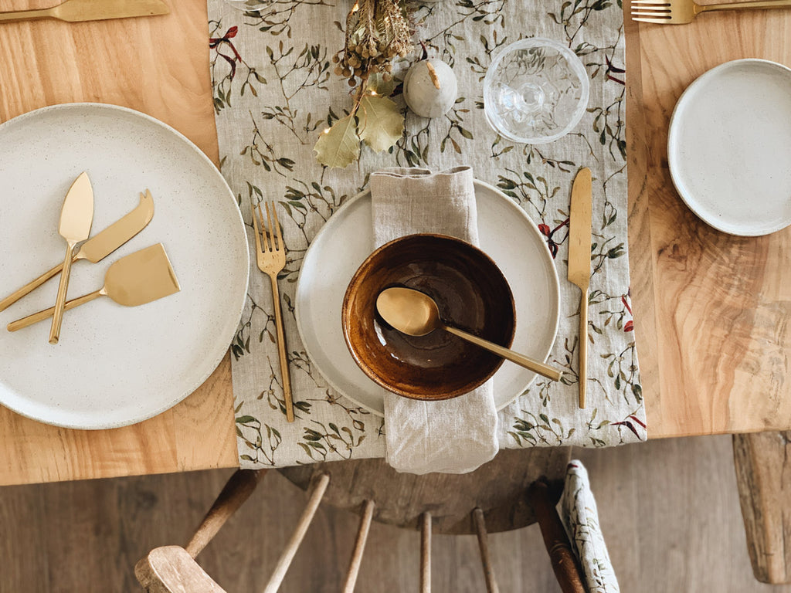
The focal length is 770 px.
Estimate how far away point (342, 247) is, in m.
0.729
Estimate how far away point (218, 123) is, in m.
0.740
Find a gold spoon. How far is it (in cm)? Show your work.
Location: (429, 320)
Opposite edges: (376, 298), (560, 375)
Size in the image = sqrt((560 - 376)**2 + (375 - 298)**2) = 199 px
Physical size ~ 18.4 cm
Depth = focal length * physical size / size in the image = 770 * 18.4 / 199 = 71.2 cm
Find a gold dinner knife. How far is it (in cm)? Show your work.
Location: (581, 257)
Opposite edges: (581, 169), (583, 406)
Size in the image = sqrt((583 - 581)**2 + (406 - 169)**2) = 237 px
Physical size ~ 22.9 cm
Depth = focal length * physical size / size in the image = 770 * 22.9 / 237 = 74.4 cm
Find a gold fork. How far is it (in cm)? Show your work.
Location: (272, 268)
Opposite edges: (264, 203), (291, 421)
Size in the image = sqrt((291 - 264)**2 + (421 - 203)**2) = 220 px
Physical size ~ 21.0 cm
Depth = focal length * physical size / size in the image = 770 * 21.0 / 220 = 73.5 cm
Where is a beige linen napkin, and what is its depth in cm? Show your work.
Location: (475, 408)
Opposite edges: (421, 169), (445, 470)
Size in the image = sqrt((445 - 421)**2 + (470 - 169)**2) = 302 px
Physical size ~ 28.2 cm
Depth = focal length * physical size / size in the image = 770 * 28.2 / 302 = 71.9 cm
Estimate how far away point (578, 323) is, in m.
0.750
